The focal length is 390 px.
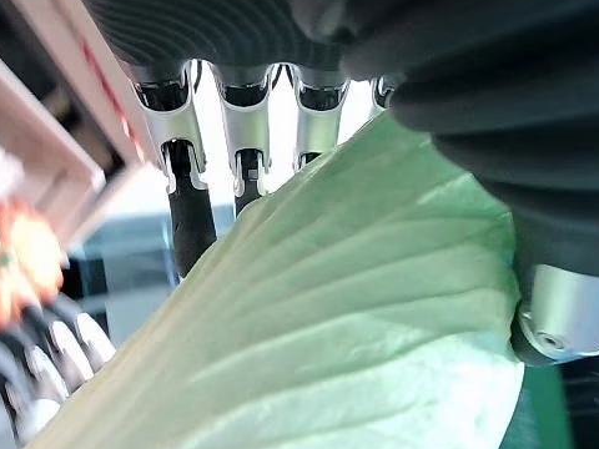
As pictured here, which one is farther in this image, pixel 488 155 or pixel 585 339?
pixel 585 339

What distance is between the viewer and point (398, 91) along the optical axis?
69 mm

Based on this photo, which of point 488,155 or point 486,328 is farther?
point 486,328

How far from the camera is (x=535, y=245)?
0.08m

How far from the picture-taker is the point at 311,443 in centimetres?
8.0

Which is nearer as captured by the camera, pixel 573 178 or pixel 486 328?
pixel 573 178

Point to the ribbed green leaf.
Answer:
[312, 379]

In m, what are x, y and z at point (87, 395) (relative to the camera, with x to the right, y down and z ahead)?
(-0.050, 0.041, 0.088)

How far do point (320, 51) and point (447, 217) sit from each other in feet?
0.16

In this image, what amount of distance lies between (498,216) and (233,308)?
0.07 meters

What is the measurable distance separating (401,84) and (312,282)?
0.04 m

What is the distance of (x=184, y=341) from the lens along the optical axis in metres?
0.09

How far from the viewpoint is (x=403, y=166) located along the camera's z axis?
98 mm

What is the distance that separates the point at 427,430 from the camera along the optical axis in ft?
0.28

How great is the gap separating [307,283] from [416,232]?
0.03 meters

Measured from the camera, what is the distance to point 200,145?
0.14m

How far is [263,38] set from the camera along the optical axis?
7.9cm

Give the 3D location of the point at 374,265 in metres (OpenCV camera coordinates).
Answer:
(0.018, 0.010, 0.092)
